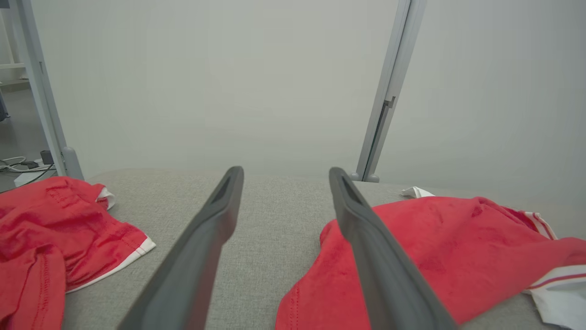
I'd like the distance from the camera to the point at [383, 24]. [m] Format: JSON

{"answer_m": 0.590}

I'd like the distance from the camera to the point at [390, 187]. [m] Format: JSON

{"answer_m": 0.455}

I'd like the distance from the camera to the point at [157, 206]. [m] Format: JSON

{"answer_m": 0.326}

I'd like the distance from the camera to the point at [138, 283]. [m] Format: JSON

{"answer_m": 0.215}

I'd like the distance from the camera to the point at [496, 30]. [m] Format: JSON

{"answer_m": 0.586}

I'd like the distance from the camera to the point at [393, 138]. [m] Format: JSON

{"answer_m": 0.726}

